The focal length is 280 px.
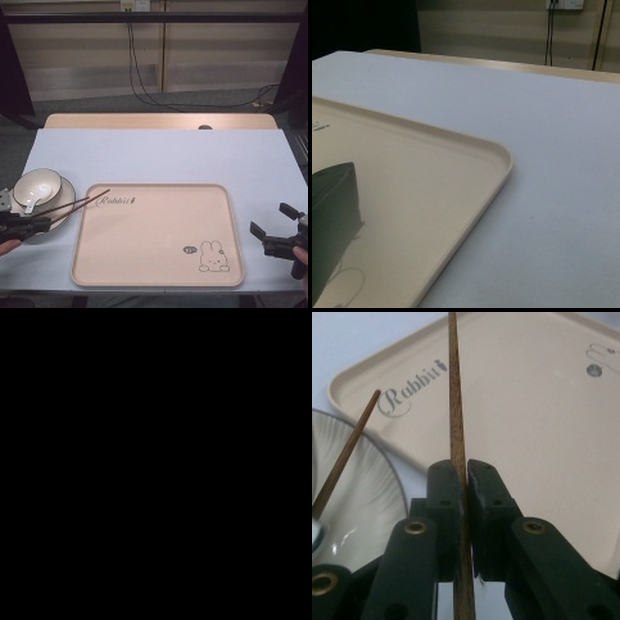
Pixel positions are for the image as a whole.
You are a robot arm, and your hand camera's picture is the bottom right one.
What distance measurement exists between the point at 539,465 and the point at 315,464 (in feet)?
0.57

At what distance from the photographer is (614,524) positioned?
223 millimetres

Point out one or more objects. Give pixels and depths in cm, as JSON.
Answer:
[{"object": "tray", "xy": [558, 433], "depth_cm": 26.9}, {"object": "plate", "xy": [365, 505], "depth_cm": 16.6}, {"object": "loose stick", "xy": [343, 457], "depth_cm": 17.0}]

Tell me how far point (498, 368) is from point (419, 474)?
16.9cm

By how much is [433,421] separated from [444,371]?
75 mm

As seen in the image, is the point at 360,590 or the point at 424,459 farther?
the point at 424,459

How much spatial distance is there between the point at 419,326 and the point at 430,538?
12.83 inches

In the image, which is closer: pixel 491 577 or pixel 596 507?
pixel 491 577

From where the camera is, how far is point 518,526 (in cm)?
7.4

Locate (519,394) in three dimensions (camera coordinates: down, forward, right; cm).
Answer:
(-7.2, 29.0, 5.3)

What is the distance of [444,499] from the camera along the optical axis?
84 mm

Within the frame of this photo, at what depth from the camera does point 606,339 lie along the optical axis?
1.371ft

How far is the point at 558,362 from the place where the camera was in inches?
13.71

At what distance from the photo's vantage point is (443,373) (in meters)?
0.28

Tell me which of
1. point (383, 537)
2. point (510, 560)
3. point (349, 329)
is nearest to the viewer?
point (510, 560)

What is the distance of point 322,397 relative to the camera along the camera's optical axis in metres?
0.22

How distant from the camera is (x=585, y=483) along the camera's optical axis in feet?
0.79

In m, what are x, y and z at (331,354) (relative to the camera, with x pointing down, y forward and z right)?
(-0.110, 0.260, -0.133)
